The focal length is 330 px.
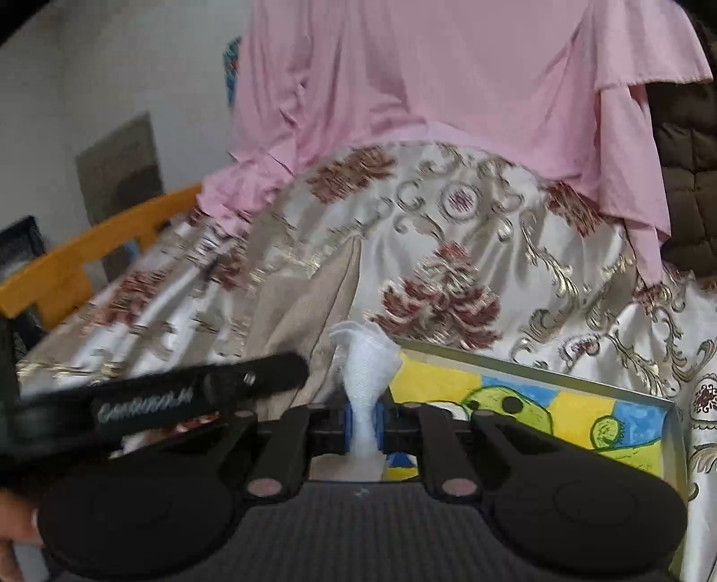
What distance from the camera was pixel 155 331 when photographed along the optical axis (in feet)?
1.124

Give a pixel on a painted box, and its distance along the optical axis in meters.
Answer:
[559, 403], 0.292 meters

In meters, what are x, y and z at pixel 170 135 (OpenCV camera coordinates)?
(-0.802, -0.733, 1.076)

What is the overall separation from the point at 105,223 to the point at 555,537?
70.6 cm

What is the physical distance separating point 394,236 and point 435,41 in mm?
603

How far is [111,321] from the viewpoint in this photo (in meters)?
0.329

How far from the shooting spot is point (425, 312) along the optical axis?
0.411 metres

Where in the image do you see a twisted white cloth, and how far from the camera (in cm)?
(365, 381), 12.0 cm

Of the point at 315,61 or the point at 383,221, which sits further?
the point at 315,61

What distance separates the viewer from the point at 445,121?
26.49 inches

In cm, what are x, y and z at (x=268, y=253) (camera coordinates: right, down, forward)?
(-13.7, -8.5, 46.6)

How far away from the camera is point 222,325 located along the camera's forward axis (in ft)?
1.408

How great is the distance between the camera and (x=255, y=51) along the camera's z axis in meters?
0.739

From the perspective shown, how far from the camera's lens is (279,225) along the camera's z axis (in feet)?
1.615

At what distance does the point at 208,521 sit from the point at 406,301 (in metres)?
0.387

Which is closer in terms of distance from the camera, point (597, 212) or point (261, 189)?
point (597, 212)

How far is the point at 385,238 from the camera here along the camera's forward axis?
17.28 inches

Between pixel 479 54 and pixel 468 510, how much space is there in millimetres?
895
